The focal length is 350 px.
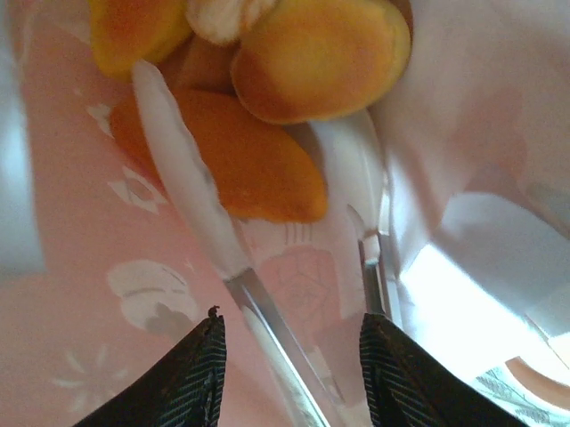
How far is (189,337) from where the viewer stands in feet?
0.26

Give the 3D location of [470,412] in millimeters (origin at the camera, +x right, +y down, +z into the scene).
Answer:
(27, 29, 51)

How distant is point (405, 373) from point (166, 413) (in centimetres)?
4.3

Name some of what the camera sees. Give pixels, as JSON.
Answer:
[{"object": "long orange roll", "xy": [240, 164]}]

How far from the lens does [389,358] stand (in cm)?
7.3

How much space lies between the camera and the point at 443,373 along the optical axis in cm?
6.1

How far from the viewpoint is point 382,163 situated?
0.11 meters

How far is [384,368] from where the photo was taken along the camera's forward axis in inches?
3.07

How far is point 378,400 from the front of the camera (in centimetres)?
8.4

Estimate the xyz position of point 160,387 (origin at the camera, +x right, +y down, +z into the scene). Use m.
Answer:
(-0.022, 0.029, 0.059)

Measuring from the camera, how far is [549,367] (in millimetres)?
174

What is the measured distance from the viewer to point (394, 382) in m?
0.07

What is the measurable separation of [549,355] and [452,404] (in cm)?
16.7
